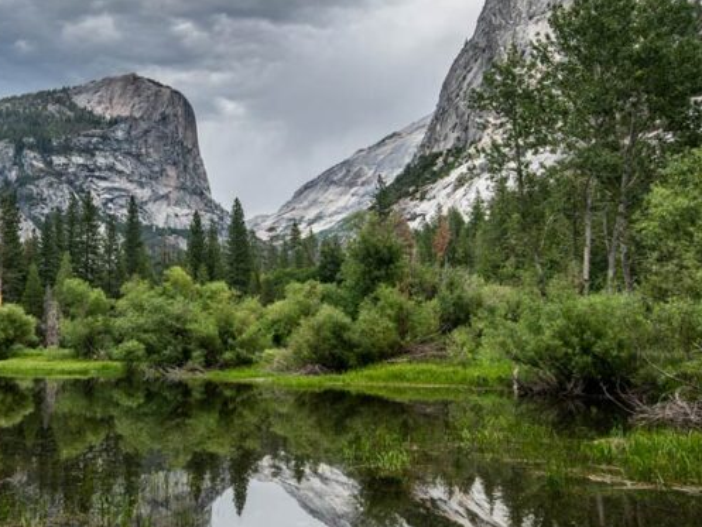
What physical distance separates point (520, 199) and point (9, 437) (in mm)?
35407

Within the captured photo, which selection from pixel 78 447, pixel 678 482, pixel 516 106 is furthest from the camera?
pixel 516 106

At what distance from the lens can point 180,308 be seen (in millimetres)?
47407

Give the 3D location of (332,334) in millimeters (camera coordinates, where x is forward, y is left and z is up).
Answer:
(41419, 1396, -4211)

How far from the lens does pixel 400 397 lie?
107ft

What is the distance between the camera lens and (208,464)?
17770 millimetres

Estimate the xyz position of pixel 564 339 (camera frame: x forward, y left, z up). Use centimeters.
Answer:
(2866, -800, -294)

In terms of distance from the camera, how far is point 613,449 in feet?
56.3

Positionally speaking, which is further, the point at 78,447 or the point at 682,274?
the point at 682,274

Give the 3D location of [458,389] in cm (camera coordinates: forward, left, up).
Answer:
(3492, -490, -611)

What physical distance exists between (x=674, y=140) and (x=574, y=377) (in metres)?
16.5

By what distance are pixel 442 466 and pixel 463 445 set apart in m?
2.61

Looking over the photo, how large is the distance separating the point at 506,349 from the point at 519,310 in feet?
14.5

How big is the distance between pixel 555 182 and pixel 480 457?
103ft

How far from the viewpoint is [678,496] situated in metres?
14.0

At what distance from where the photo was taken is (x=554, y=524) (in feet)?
39.5

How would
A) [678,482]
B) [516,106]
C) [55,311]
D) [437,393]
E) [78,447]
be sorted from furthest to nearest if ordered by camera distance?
[55,311] > [516,106] > [437,393] > [78,447] > [678,482]

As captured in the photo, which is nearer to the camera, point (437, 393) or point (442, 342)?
point (437, 393)

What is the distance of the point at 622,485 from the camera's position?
14707 millimetres

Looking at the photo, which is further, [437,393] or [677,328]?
[437,393]

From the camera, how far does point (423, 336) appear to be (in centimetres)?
4233

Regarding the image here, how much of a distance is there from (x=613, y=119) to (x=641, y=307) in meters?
14.9

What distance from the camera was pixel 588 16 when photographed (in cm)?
3604
